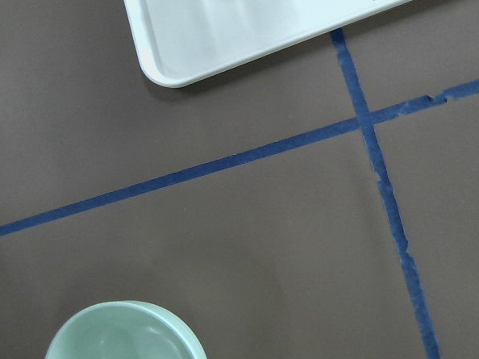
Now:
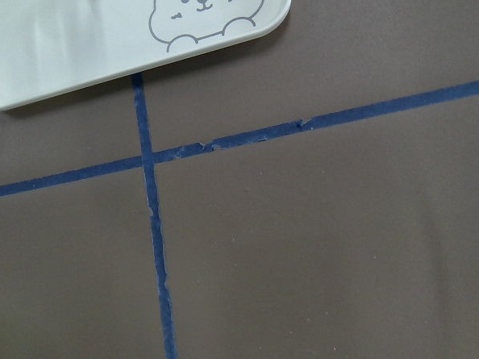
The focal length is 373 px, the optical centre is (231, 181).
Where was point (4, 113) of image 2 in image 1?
[178, 90]
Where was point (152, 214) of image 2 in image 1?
[379, 179]
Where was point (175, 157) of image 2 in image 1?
[399, 114]
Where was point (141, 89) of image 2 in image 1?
[344, 45]
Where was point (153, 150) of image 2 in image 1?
[370, 110]
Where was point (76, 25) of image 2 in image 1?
out of view
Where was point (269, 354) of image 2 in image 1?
out of view
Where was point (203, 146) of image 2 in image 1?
[433, 98]
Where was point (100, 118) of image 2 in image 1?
[298, 82]
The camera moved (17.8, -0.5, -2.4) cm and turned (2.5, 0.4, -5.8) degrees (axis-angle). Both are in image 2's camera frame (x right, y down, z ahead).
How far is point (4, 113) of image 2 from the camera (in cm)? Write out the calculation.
In image 1: (178, 90)
Lens distortion: small
Corrected for the turn = (178, 90) rotated by (-2.5, -0.4, 5.8) degrees = (184, 102)
Shift in x = 184 − 4 = 180 px
Pixels from centre = 184 − 231 = -47 px
Depth = (focal length × move right − pixels from centre × move ahead) / shift = (373 × 17.8 − (-47) × (-2.4)) / 180 = (6639.4 − 112.8) / 180 = 6526.6 / 180 = 36.3 cm
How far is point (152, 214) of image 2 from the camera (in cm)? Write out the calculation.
In image 1: (379, 179)
Lens distortion: small
Corrected for the turn = (379, 179) rotated by (-2.5, -0.4, 5.8) degrees = (375, 210)
Shift in x = 375 − 152 = 223 px
Pixels from centre = 375 − 231 = 144 px
Depth = (focal length × move right − pixels from centre × move ahead) / shift = (373 × 17.8 − 144 × (-2.4)) / 223 = (6639.4 − (-345.6)) / 223 = 6985 / 223 = 31.3 cm
